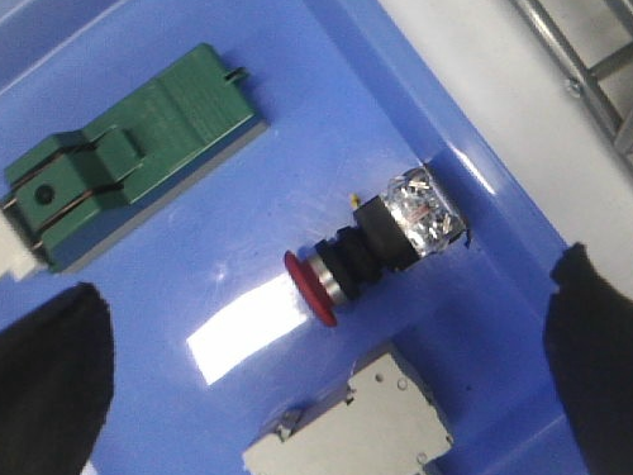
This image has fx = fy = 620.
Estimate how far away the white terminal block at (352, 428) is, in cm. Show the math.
True size ≈ 7.2 cm
Endpoints: (270, 428), (447, 428)
Size in pixels = 447 − 270 = 177 px
Distance = focal length × true size ÷ size in pixels = 620 × 7.2 ÷ 177 = 25.2 cm
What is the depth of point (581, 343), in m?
0.09
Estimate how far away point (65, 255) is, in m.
0.28
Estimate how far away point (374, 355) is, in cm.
26.2
